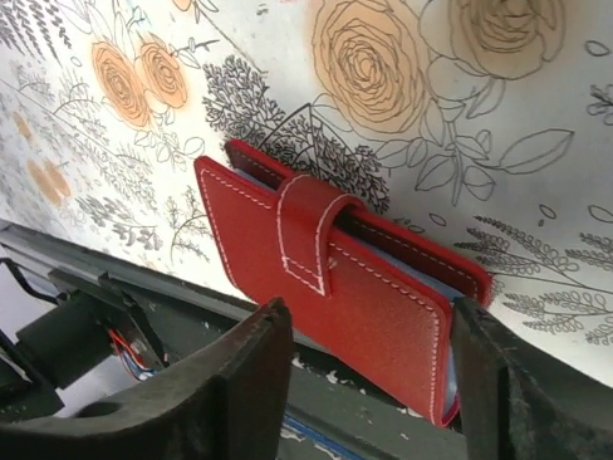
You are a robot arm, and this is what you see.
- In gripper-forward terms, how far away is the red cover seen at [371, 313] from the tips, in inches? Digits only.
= 0.2
